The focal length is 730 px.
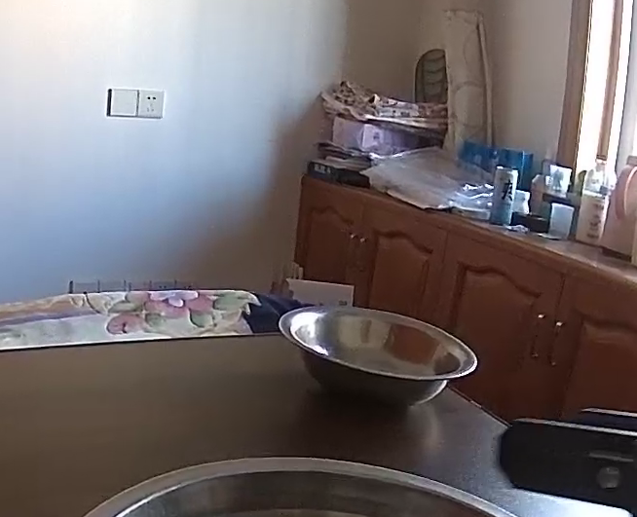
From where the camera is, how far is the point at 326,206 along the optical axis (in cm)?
231.8

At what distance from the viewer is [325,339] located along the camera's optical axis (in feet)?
1.666

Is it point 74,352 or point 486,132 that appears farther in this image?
point 486,132

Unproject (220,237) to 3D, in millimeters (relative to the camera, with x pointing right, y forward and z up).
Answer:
(-312, 2344, 71)

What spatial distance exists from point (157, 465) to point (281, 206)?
2101 mm

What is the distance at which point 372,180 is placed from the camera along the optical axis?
2.130 meters

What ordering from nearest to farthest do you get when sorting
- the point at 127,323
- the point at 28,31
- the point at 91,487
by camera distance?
the point at 91,487 < the point at 127,323 < the point at 28,31

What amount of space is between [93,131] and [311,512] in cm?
201.7

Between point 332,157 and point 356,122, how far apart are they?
0.612ft

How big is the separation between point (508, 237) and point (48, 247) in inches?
51.47

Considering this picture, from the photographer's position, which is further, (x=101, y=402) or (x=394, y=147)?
(x=394, y=147)

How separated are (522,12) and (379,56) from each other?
0.574m

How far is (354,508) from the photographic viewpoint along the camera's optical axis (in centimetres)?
22.2

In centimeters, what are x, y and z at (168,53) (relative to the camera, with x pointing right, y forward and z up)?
(-43.2, 213.4, 64.1)

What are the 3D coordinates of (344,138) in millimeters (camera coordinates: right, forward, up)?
(87, 2298, 383)

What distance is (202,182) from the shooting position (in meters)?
2.272

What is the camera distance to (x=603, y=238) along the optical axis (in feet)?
5.486

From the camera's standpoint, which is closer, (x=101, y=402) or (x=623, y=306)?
(x=101, y=402)

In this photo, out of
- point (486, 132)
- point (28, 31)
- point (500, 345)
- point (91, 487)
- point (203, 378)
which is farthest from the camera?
point (486, 132)

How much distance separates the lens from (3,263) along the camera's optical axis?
201.2cm

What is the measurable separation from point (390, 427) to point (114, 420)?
168mm

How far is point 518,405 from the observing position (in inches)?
62.30

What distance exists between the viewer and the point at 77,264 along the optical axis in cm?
212.8
